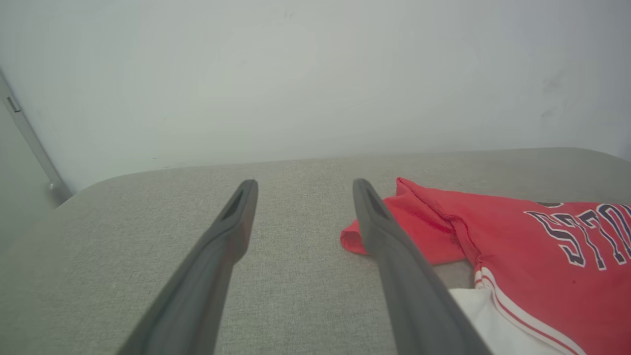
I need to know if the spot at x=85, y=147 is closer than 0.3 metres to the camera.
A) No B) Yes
A
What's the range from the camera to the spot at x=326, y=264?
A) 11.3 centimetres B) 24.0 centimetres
B
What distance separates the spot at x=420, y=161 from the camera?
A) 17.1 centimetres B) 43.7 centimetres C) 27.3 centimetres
B
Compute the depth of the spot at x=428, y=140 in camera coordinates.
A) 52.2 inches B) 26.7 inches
B
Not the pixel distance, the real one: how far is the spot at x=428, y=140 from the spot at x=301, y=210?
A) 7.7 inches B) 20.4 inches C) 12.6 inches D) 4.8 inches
B
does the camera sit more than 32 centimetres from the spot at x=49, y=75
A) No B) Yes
B
